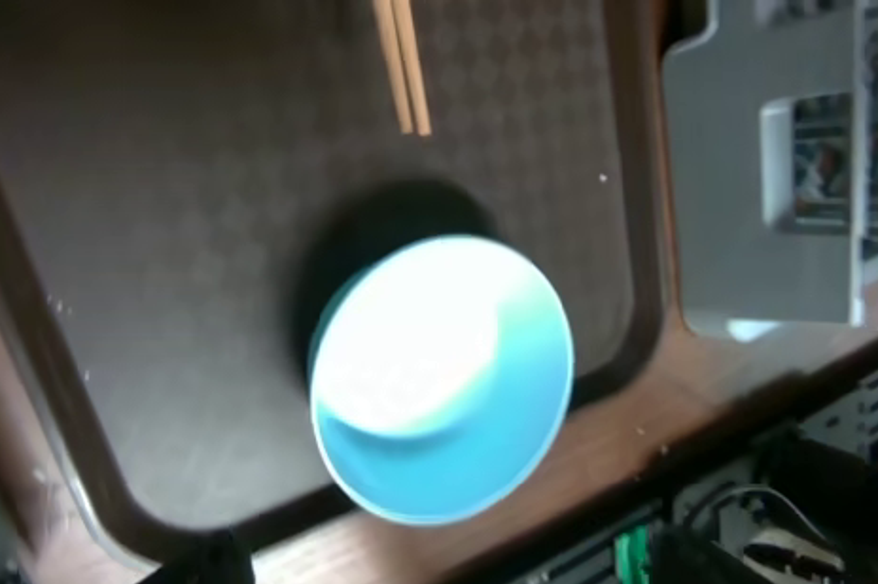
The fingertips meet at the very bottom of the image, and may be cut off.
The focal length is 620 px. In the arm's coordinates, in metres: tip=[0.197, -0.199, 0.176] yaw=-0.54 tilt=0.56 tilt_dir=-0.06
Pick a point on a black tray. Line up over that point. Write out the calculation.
Black tray: at (161, 131)
Spot straight below the gripper: (227, 341)
Error right in the picture ≈ -0.019 m
Error up in the picture ≈ 0.082 m
Picture right, in the arm's axes = (cos(yaw), sin(yaw)) = (cos(-0.54), sin(-0.54)) = (0.858, -0.514)
Picture up, in the arm's axes = (-sin(yaw), cos(yaw)) = (0.514, 0.858)
Move = error right × picture right + error up × picture up = -0.019 × (0.858, -0.514) + 0.082 × (0.514, 0.858) = (0.026, 0.080) m
New position = tip + move = (0.197, -0.199) + (0.026, 0.080) = (0.223, -0.119) m
Length of the move = √(0.026² + 0.080²) = 0.084 m
Lined up before the move (within 0.02 m)? 0.084 ≥ 0.02, so no
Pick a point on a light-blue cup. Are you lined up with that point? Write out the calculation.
Light-blue cup: at (443, 361)
Spot straight below the gripper: (227, 341)
Error right in the picture ≈ 0.100 m
Error up in the picture ≈ -0.018 m
Picture right, in the arm's axes = (cos(yaw), sin(yaw)) = (cos(-0.54), sin(-0.54)) = (0.858, -0.514)
Picture up, in the arm's axes = (-sin(yaw), cos(yaw)) = (0.514, 0.858)
Move = error right × picture right + error up × picture up = 0.100 × (0.858, -0.514) + (-0.018) × (0.514, 0.858) = (0.077, -0.067) m
New position = tip + move = (0.197, -0.199) + (0.077, -0.067) = (0.274, -0.266) m
Length of the move = √(0.077² + (-0.067)²) = 0.102 m
Lined up (within 0.02 m)? 0.102 ≥ 0.02, so no
